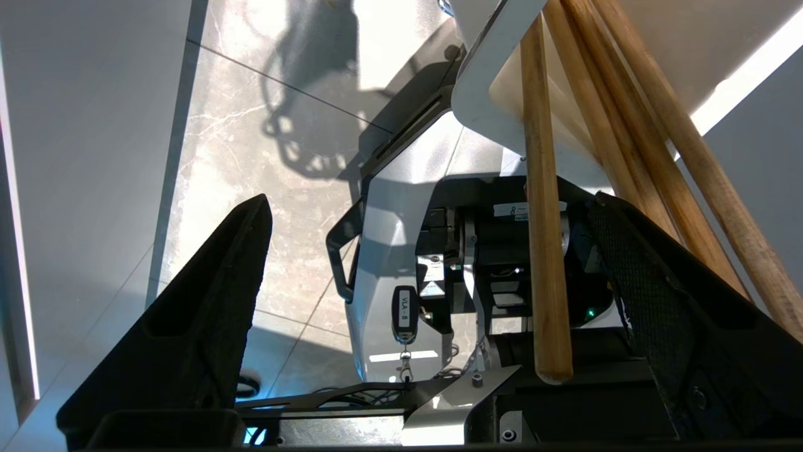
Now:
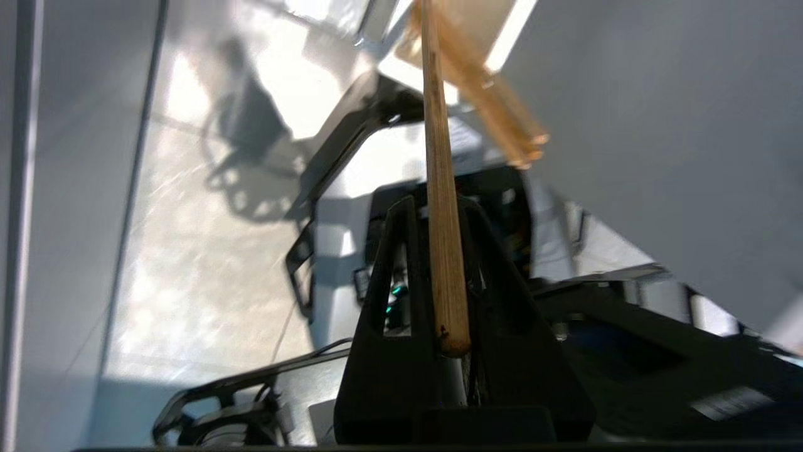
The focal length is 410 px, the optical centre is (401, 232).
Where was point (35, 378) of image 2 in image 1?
[59, 329]
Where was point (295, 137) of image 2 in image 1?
[362, 86]
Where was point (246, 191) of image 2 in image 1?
[299, 143]
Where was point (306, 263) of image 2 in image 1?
[350, 244]
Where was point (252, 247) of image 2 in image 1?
[303, 201]
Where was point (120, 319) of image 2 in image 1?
[171, 250]
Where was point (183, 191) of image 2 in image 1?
[233, 134]
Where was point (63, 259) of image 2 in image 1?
[84, 214]
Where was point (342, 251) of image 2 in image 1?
[392, 241]
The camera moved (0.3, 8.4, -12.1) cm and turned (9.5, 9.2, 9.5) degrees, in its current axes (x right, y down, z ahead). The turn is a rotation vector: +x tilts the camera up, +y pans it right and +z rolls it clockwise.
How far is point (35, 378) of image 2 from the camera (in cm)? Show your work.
Same point in image 1: (59, 329)
Lens distortion: small
With the camera's turn undone = (59, 329) rotated by (-9.5, -9.2, -9.5) degrees = (-71, 507)
Disparity in y = 507 - 378 = 129 px
Pixels from centre = 507 - 232 = 275 px
Depth = (focal length · move down - pixels from centre · move ahead) / disparity = (410 · 8.4 - 275 · (-12.1)) / 129 = (3444 - (-3327.5)) / 129 = 6771.5 / 129 = 52.5 cm
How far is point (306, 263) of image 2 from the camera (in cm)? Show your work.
Same point in image 1: (350, 244)
Lens distortion: small
With the camera's turn undone = (350, 244) rotated by (-9.5, -9.2, -9.5) degrees = (288, 329)
Disparity in y = 329 - 263 = 66 px
Pixels from centre = 329 - 232 = 97 px
Depth = (focal length · move down - pixels from centre · move ahead) / disparity = (410 · 8.4 - 97 · (-12.1)) / 66 = (3444 - (-1173.7)) / 66 = 4617.7 / 66 = 70.0 cm
